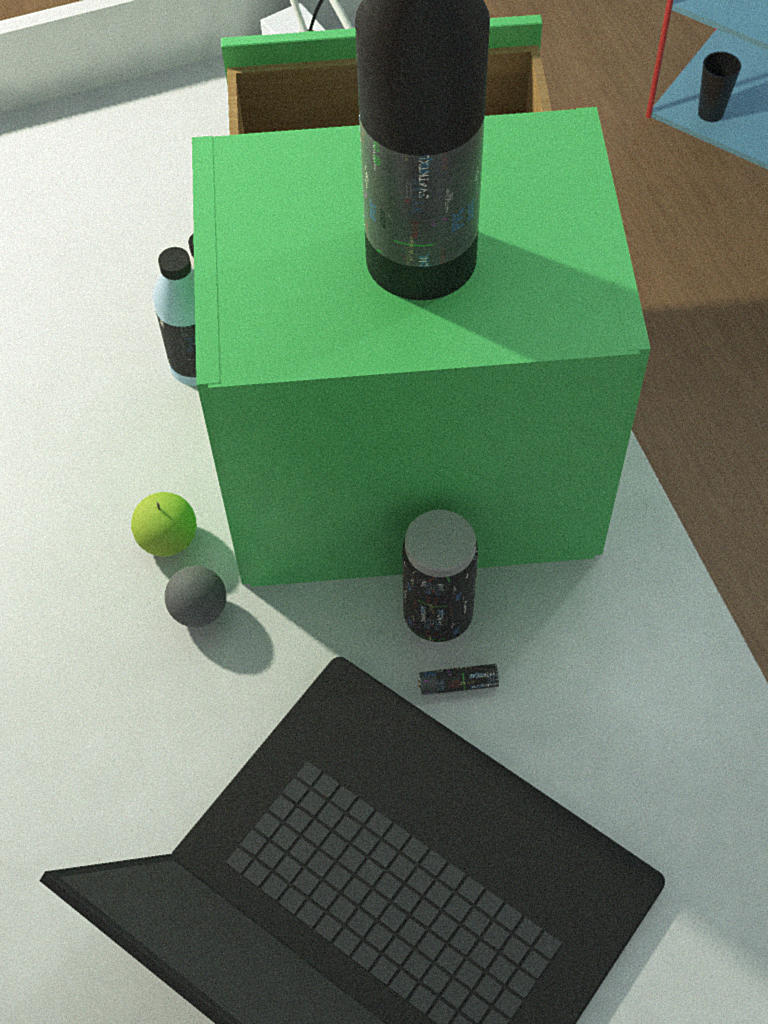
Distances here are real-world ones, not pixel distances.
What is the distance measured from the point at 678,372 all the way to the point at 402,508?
3.795ft

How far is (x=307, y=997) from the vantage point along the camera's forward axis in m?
1.070

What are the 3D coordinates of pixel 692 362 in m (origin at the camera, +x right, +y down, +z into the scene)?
(0.497, -0.241, 2.290)

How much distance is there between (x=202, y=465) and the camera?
1412 mm

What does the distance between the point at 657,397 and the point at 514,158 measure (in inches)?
44.58

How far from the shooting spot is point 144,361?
1.479 meters

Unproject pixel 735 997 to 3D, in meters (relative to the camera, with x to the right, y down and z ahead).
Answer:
(0.283, 0.390, 1.143)

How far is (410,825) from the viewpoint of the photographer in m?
1.209

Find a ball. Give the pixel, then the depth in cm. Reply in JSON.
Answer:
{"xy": [195, 596], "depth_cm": 127.7}

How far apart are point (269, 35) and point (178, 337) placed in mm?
297

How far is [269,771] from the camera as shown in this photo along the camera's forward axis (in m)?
1.236

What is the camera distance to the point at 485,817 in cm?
121.1

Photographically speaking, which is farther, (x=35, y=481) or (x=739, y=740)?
(x=35, y=481)

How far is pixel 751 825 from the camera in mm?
1215

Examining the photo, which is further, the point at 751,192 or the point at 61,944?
the point at 751,192

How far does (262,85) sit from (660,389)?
111.7 centimetres

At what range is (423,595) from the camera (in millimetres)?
1229

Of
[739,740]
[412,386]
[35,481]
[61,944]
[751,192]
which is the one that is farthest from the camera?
[751,192]

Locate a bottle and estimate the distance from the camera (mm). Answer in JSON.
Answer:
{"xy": [177, 312], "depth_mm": 1361}
